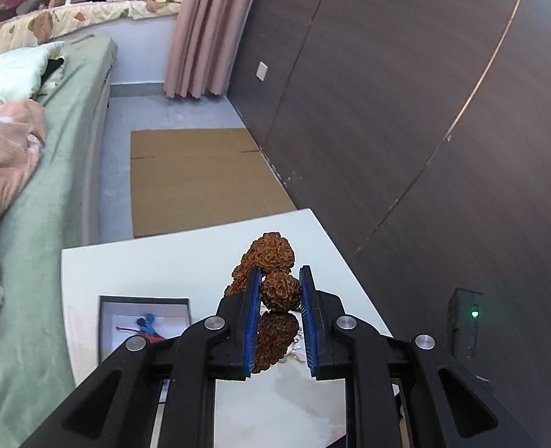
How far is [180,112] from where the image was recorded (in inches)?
56.33

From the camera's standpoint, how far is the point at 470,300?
0.179 m

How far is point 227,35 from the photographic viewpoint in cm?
125.7

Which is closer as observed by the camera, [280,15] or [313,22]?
[313,22]

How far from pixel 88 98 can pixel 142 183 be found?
1.523ft

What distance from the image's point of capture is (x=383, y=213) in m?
0.763

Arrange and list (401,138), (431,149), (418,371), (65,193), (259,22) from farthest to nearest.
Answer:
(259,22)
(401,138)
(431,149)
(65,193)
(418,371)

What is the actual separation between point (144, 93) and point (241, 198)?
3.618 ft

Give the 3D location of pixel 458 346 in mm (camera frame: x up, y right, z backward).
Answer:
(-109, 157, -165)

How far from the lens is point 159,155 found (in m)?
1.133

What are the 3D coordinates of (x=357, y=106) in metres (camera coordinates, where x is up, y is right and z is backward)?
(0.391, 0.275, -0.775)

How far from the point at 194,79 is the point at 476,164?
61.45 inches

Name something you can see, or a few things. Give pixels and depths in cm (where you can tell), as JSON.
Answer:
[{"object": "black box", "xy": [143, 301], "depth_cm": 25.3}, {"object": "dark wall panel", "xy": [426, 107], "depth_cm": 56.7}, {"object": "brown bumpy-seed bracelet", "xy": [267, 253]}, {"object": "white table", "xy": [143, 272], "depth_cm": 32.3}]

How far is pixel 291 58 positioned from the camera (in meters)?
1.017

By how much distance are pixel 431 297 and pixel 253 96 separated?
4.354 ft

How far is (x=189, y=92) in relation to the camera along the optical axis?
1.561 m

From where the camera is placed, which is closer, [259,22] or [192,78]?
[259,22]

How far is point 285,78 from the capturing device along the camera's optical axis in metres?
1.087
